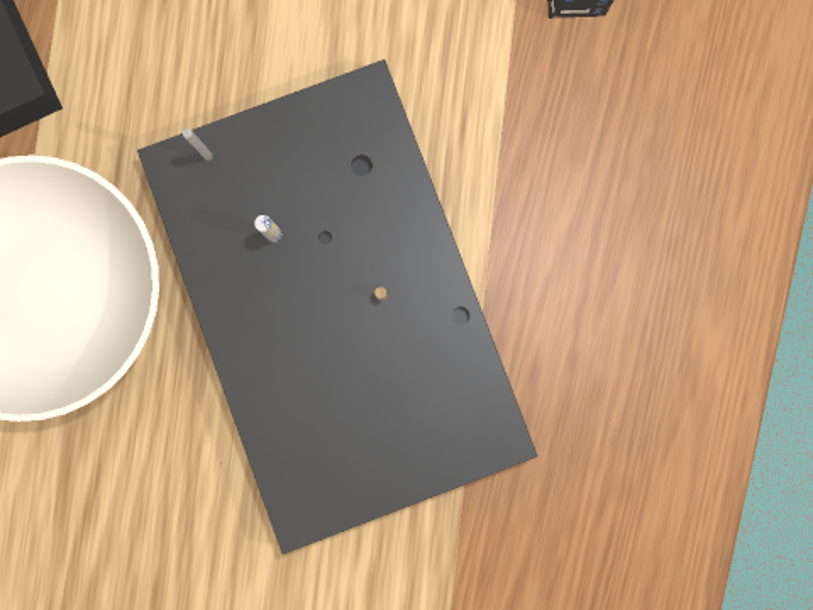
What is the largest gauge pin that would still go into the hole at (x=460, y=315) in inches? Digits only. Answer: 0.3
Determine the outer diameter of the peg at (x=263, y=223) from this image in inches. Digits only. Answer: 0.3
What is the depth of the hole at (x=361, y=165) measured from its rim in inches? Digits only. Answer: 0.3
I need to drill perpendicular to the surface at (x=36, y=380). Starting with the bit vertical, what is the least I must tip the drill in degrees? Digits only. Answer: 37
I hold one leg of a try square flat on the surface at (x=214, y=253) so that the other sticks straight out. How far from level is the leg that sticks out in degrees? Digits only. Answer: 90
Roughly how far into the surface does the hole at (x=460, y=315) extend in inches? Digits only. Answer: 0.2
